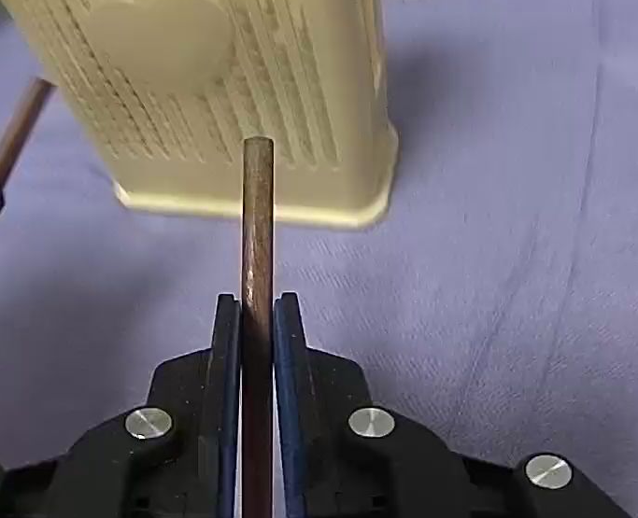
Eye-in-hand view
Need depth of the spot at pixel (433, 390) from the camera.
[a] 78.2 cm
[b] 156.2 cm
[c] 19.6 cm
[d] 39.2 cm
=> c
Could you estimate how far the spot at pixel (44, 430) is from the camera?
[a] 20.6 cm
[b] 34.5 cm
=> a
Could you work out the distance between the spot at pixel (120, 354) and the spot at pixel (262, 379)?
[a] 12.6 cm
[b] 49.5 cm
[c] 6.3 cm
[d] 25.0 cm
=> a
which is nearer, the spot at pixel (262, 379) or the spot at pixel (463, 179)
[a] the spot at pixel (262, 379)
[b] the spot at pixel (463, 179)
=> a
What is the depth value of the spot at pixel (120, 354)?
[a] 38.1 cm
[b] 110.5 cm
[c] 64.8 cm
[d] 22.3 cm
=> d
